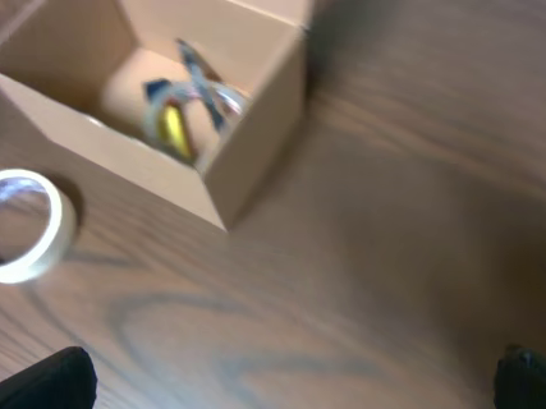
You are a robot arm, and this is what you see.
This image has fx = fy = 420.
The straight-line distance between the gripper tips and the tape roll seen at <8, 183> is 35.9 cm.
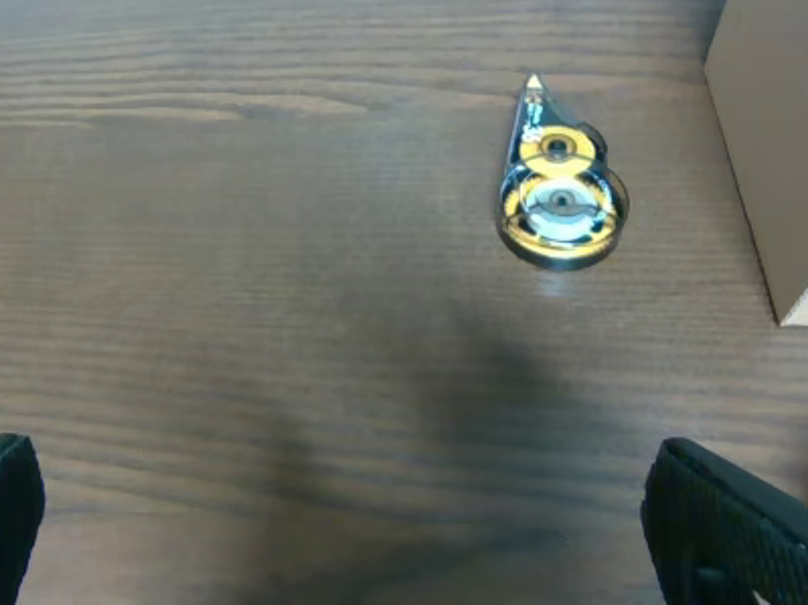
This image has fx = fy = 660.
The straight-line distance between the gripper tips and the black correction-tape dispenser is 18.0 cm.
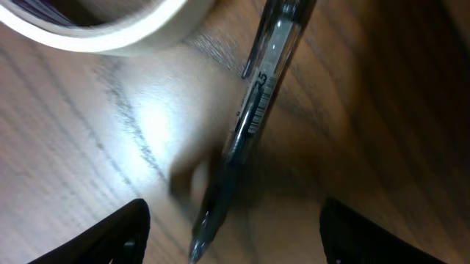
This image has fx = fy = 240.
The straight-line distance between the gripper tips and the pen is 8.2 cm.
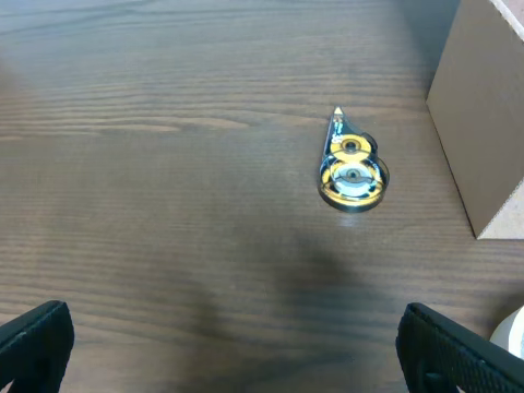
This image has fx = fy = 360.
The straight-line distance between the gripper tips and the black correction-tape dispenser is 18.0 cm.
